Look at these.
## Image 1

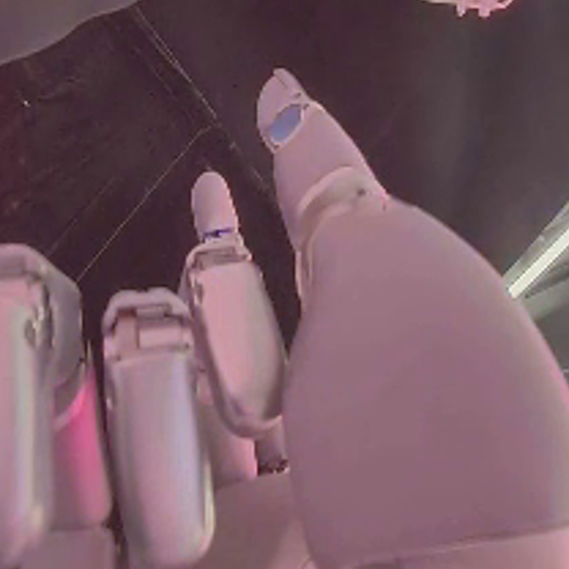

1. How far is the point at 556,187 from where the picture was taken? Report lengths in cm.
Roughly 95.0 centimeters
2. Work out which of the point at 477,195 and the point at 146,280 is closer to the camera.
The point at 146,280
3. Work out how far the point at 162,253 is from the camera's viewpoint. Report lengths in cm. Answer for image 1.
Roughly 80.3 centimeters
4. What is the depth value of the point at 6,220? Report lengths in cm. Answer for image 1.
Roughly 58.6 centimeters
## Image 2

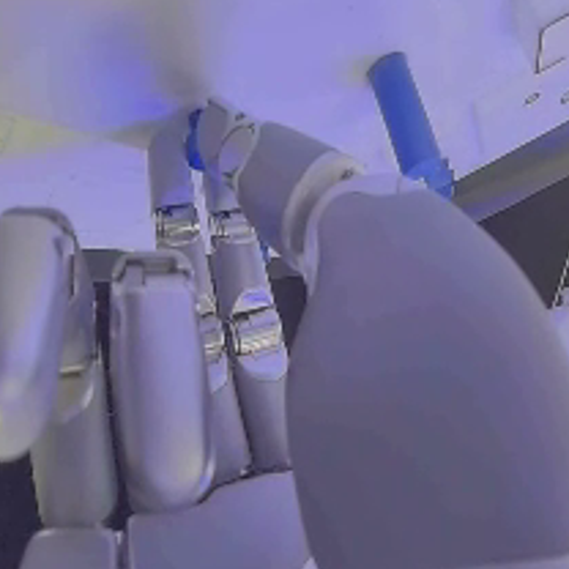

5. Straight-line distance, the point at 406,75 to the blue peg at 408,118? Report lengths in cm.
Roughly 1.6 centimeters
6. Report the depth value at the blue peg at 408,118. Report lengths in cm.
Roughly 12.3 centimeters
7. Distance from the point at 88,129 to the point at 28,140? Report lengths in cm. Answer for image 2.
Roughly 2.5 centimeters
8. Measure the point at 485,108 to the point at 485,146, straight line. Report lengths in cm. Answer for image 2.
Roughly 7.2 centimeters
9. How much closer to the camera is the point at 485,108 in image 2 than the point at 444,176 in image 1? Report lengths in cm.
80.0 centimeters
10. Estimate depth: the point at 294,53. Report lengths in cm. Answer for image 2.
Roughly 13.1 centimeters
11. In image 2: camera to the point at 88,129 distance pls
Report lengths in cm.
Roughly 13.3 centimeters
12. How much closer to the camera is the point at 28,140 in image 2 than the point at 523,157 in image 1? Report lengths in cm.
79.3 centimeters
